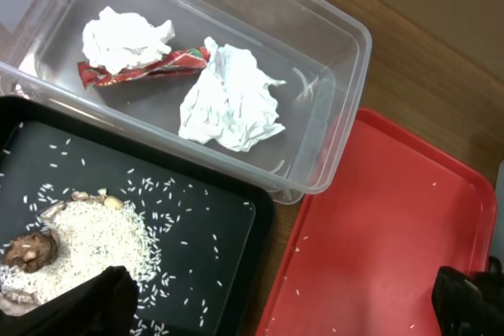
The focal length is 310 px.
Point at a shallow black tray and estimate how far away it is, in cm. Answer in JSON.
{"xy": [232, 213], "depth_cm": 34.7}
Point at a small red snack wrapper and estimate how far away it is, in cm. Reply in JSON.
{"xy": [183, 62], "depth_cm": 32.4}
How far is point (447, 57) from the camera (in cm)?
50.0
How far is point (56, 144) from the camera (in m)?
0.298
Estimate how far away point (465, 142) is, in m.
0.488
